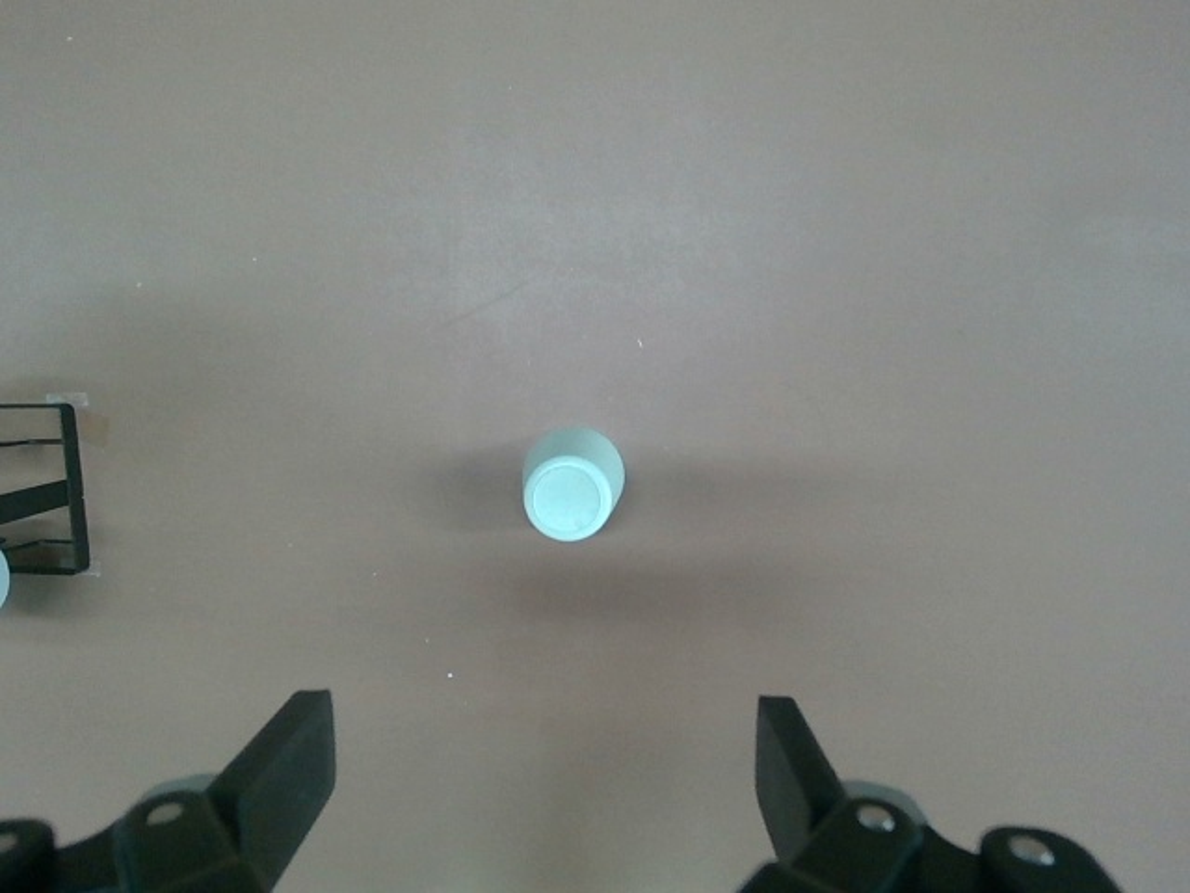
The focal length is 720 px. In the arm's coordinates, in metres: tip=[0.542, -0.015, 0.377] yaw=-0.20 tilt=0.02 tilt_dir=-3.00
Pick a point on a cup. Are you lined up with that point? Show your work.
Cup: at (573, 490)
Spot straight below the gripper: (587, 485)
Error right in the picture ≈ -0.009 m
Error up in the picture ≈ -0.003 m
Picture right, in the arm's axes = (cos(yaw), sin(yaw)) = (cos(-0.20), sin(-0.20)) = (0.980, -0.199)
Picture up, in the arm's axes = (-sin(yaw), cos(yaw)) = (0.199, 0.980)
Move = error right * picture right + error up * picture up = -0.009 * (0.980, -0.199) + (-0.003) * (0.199, 0.980) = (-0.009, -0.001) m
Target = tip + move = (0.542, -0.015) + (-0.009, -0.001) = (0.533, -0.016) m
Distance to move = sqrt((-0.009)^2 + (-0.001)^2) = 0.009 m
Lined up (within 0.02 m)? 0.009 < 0.02, so yes
